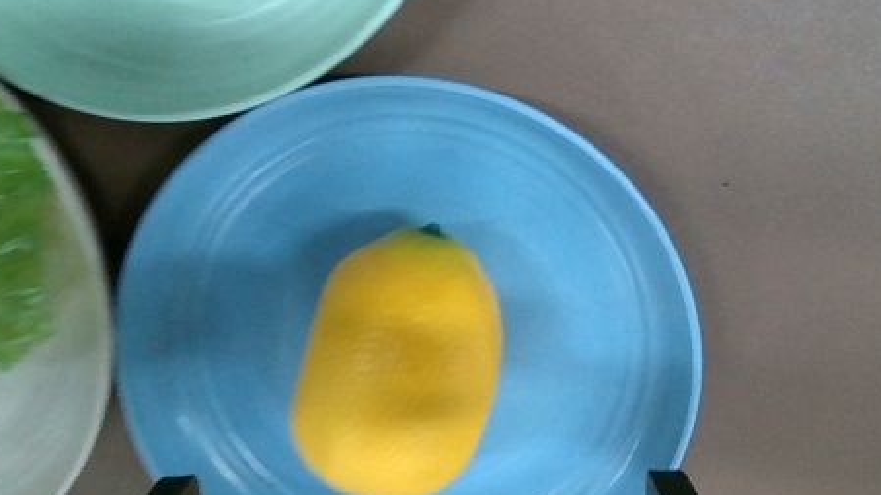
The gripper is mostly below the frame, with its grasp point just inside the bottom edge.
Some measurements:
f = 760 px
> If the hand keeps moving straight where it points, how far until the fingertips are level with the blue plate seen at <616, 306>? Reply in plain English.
The blue plate seen at <616, 306> is 3.7 inches ahead.
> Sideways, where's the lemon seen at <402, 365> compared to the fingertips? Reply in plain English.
0.4 inches to the left to line up with the lemon seen at <402, 365>.
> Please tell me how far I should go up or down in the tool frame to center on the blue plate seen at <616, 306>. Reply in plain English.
Offset is 0.7 inches up.
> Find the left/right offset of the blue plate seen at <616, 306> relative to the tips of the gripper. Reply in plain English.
For the blue plate seen at <616, 306>: 2.4 inches to the right.
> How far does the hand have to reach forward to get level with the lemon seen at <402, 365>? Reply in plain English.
2.1 inches in the pointing direction.
